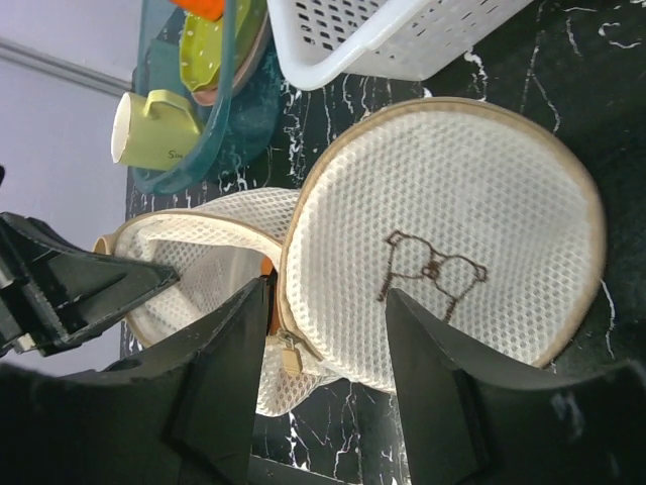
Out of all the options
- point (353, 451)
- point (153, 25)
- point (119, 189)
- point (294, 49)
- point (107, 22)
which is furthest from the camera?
point (119, 189)

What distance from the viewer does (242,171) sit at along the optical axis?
0.473 metres

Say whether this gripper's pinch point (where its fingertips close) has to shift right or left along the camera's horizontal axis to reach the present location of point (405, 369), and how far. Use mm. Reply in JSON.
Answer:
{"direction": "right", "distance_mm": 24}

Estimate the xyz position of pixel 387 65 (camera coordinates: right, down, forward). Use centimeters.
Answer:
(3.7, -11.3, 24.4)

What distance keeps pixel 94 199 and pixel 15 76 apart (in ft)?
0.868

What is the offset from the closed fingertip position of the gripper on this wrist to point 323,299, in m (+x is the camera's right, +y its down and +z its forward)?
(0.000, 0.004, 0.026)

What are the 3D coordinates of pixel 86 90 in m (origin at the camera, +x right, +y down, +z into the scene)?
(-0.515, -0.334, 0.836)

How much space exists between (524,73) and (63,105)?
0.885 meters

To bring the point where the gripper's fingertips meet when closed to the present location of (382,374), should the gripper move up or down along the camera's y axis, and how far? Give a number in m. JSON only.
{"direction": "down", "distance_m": 0.039}

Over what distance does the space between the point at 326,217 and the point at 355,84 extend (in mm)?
222

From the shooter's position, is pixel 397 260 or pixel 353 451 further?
pixel 353 451

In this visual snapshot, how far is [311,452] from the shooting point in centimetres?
34.3

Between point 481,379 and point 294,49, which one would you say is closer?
point 481,379

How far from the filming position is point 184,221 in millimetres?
266

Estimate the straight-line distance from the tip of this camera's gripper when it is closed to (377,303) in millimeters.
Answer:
41

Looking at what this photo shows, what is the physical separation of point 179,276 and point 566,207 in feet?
0.824

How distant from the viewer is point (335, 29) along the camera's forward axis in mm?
271

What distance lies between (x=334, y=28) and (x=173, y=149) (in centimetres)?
27.6

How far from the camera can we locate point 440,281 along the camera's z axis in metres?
0.183

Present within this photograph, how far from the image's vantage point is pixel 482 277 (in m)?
0.185

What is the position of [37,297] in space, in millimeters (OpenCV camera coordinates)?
(-190, 33, 256)

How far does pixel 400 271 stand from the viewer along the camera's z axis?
181mm

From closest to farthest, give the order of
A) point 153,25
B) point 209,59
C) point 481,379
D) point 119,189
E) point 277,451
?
point 481,379, point 277,451, point 209,59, point 153,25, point 119,189

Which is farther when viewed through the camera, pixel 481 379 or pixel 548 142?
pixel 548 142

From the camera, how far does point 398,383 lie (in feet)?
0.413

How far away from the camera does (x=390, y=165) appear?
6.66 inches

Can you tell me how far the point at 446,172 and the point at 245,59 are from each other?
375mm
